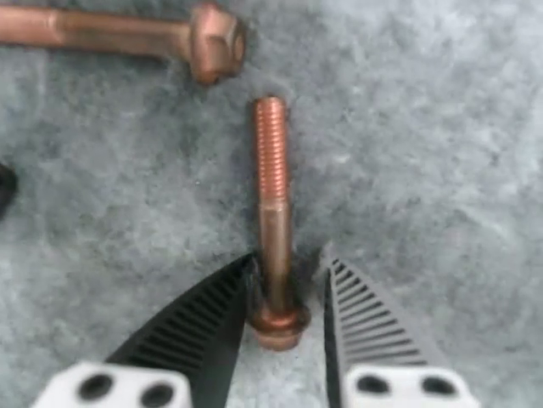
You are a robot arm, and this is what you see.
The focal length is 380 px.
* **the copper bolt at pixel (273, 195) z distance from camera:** 10.7 cm
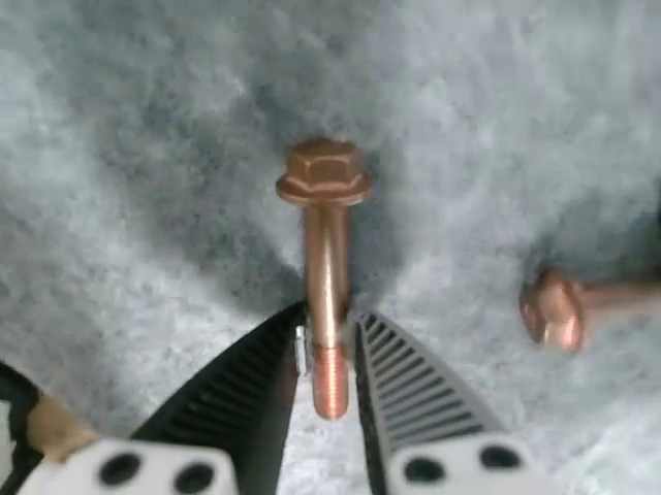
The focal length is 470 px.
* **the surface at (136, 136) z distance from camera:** 10.1 cm
